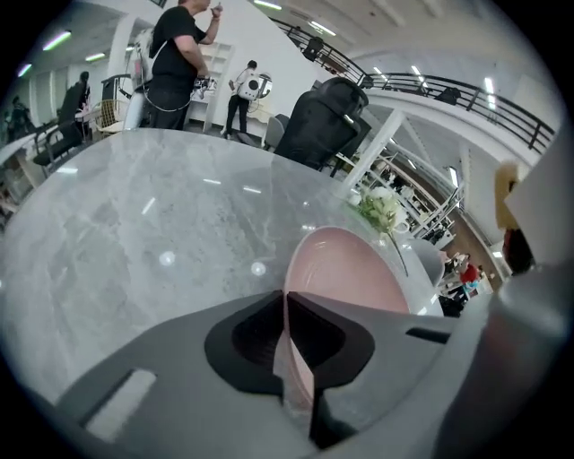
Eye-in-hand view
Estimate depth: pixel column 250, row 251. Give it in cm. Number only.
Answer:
16.9
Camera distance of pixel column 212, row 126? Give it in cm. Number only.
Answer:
243.8
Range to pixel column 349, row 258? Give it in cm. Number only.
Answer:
19.1
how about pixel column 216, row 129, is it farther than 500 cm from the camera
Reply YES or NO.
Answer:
NO.
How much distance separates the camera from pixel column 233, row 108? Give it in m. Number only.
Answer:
1.948
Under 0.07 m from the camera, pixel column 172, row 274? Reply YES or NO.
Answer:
NO.
